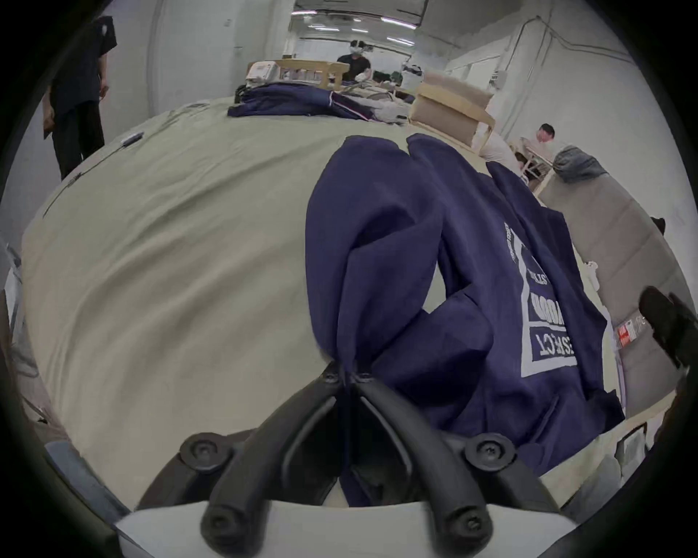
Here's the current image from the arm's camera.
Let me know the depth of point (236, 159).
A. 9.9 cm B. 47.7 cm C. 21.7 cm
C.

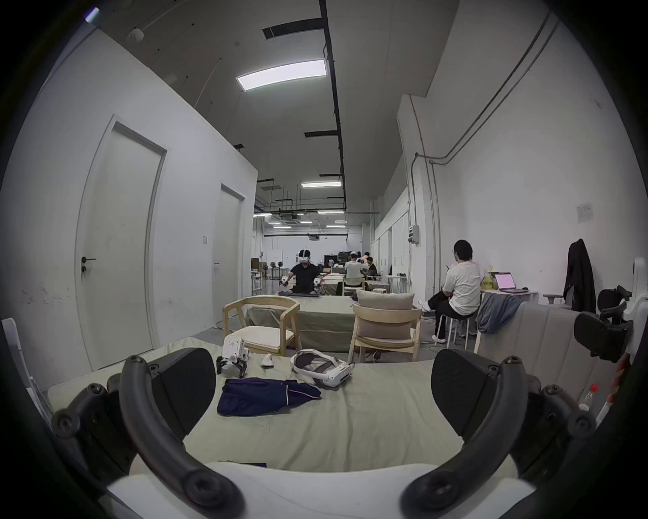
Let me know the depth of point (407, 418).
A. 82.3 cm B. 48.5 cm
B.

